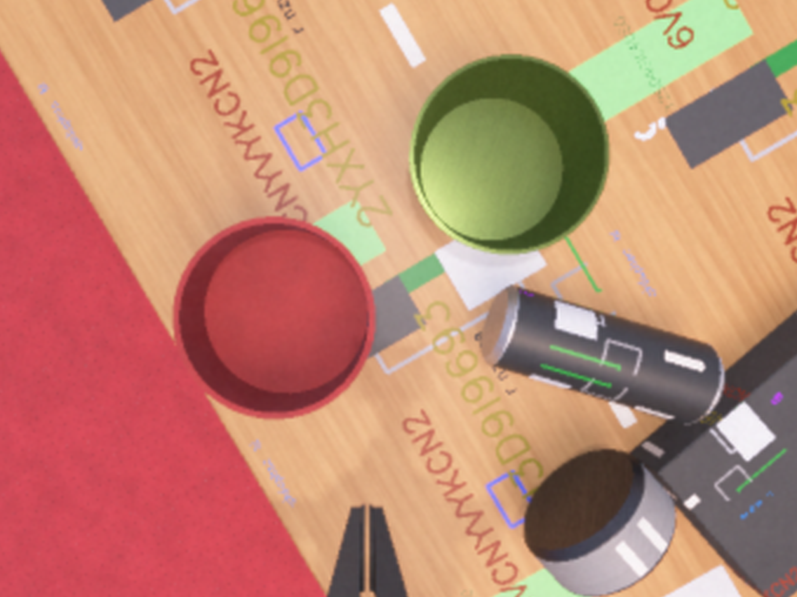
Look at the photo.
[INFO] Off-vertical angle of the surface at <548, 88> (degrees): 10
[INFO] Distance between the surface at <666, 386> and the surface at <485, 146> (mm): 183
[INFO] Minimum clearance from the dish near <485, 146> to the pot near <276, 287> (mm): 49
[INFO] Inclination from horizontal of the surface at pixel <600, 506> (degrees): 90
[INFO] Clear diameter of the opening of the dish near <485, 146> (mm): 111
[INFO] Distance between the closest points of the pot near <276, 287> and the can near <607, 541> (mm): 143
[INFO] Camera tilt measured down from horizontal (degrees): 85
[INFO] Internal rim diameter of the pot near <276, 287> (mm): 111
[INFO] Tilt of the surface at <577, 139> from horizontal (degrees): 78
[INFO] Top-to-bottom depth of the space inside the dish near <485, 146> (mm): 44
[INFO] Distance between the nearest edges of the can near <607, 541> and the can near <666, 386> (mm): 27
